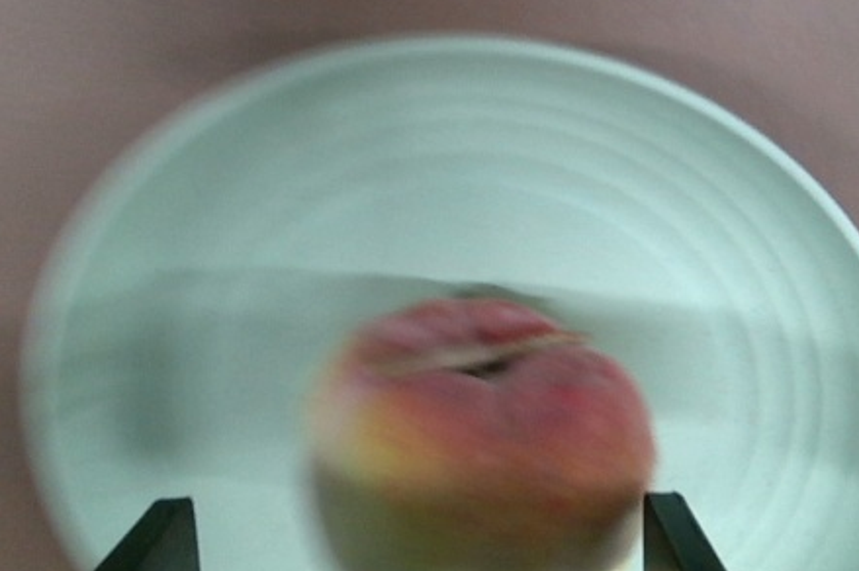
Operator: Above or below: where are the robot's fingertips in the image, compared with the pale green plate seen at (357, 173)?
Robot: below
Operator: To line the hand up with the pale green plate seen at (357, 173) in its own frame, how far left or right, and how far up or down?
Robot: left by 1.8cm and up by 7.3cm
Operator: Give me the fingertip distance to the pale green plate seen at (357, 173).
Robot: 8.3cm
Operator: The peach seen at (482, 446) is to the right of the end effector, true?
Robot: yes
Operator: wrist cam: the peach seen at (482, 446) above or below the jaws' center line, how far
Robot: up by 1.9cm
